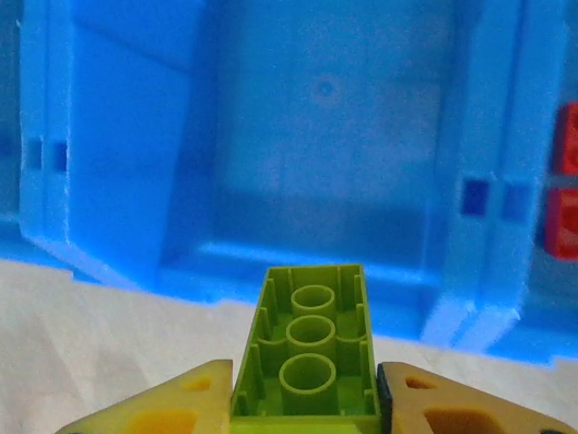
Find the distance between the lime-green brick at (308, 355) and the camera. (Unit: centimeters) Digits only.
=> 9.1
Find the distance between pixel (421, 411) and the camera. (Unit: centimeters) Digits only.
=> 6.8
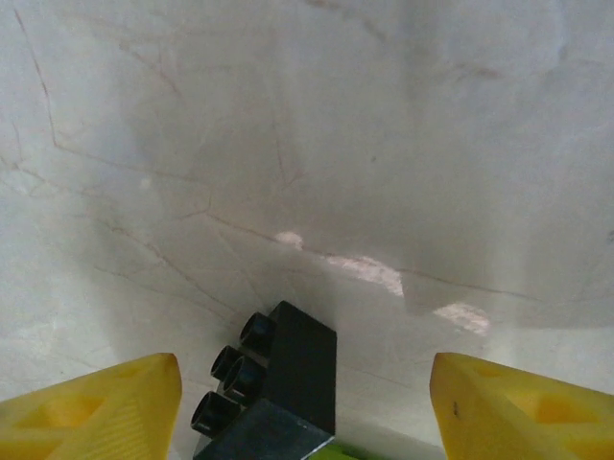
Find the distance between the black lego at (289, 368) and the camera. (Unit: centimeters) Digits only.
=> 8.6
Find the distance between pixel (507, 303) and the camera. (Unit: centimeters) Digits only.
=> 9.8
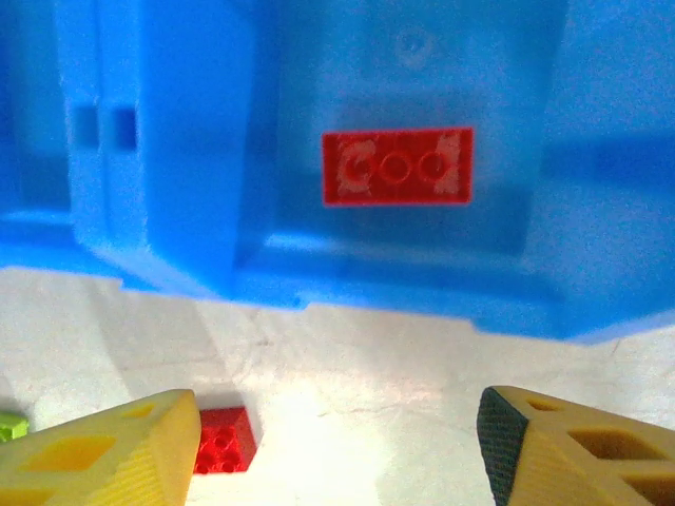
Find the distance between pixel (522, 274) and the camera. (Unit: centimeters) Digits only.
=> 18.9
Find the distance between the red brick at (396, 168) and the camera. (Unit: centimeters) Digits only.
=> 18.0
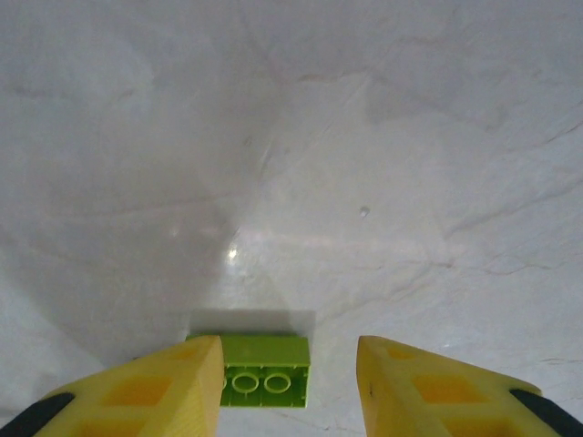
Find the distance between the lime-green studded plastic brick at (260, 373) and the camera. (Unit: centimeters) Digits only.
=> 17.6
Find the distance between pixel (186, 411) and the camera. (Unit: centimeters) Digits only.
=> 6.2
